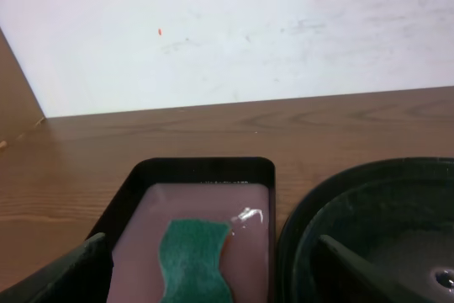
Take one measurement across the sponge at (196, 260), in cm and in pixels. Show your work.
Physical span ≈ 5.5 cm
Opposite edges: (160, 262), (219, 260)
Span in pixels = sqrt((219 - 160)^2 + (262 - 260)^2) = 59 px
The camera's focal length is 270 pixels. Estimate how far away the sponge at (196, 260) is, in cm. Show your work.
Distance from the camera = focal length * physical span / span in pixels = 270 * 5.5 / 59 = 25.2 cm
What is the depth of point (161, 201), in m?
0.368
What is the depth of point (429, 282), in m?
0.229
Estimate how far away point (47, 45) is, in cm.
58.8
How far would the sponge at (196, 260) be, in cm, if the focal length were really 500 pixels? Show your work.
Distance from the camera = focal length * physical span / span in pixels = 500 * 5.5 / 59 = 46.6 cm
